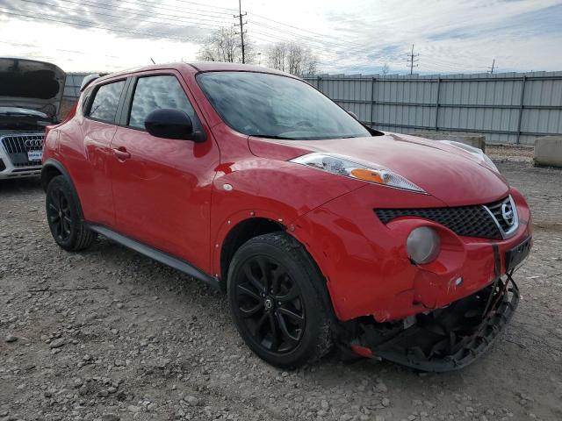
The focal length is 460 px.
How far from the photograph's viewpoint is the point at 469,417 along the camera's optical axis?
2.26 m

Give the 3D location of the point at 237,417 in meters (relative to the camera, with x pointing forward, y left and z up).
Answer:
(2.30, 0.22, -1.03)

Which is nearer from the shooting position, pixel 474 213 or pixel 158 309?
pixel 474 213

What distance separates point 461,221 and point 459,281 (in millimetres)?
326

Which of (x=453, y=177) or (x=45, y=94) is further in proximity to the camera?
(x=45, y=94)

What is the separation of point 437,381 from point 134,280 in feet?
8.54

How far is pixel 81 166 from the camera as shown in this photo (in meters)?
4.12

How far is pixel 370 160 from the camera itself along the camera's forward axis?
2.52 meters

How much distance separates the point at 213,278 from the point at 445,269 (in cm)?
145

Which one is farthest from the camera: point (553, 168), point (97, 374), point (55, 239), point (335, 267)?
point (553, 168)

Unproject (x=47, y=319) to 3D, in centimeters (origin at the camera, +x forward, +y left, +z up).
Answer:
(331, 166, -78)

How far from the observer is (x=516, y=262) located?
8.17 ft

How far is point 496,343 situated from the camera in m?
2.93

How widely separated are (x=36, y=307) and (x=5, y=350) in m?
0.63

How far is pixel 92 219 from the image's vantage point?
4156 mm

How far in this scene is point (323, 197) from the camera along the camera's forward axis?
2.26 m

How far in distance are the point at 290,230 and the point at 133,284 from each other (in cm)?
210

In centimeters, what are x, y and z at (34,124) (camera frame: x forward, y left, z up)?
(789, 419, 147)

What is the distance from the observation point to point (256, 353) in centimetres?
273

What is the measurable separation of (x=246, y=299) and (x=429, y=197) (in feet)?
3.95

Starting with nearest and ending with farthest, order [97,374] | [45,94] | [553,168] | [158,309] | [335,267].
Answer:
[335,267] → [97,374] → [158,309] → [45,94] → [553,168]

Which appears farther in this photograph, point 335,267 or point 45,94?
point 45,94

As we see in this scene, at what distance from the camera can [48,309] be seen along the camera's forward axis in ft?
11.4
